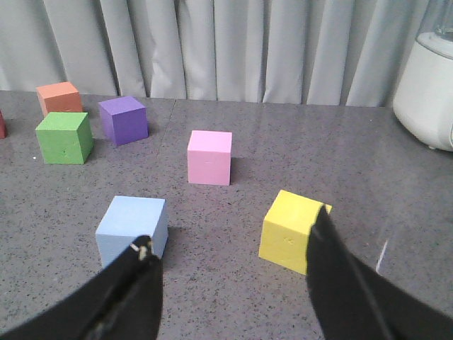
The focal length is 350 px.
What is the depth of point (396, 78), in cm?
75.3
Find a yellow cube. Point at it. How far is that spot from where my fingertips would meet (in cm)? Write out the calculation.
Where the fingertips would meet: at (233, 257), depth ≈ 11.7 cm
Yellow cube: at (290, 219), depth ≈ 37.9 cm
Ahead = object depth − fingertip depth = 37.9 − 11.7 = 26.2 cm
Right of the fingertips ≈ 6.9 cm
Down from the fingertips ≈ 3.0 cm
Straight-line distance = √(ahead² + right² + down²) = √(26.2² + 6.9² + 3.0²) = 27.3 cm
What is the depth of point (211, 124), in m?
0.691
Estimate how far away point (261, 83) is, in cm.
76.5
